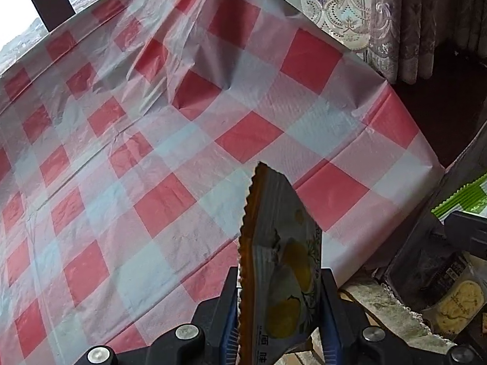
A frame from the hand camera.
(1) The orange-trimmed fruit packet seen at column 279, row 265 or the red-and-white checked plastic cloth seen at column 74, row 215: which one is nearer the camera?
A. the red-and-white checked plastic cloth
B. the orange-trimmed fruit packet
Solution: B
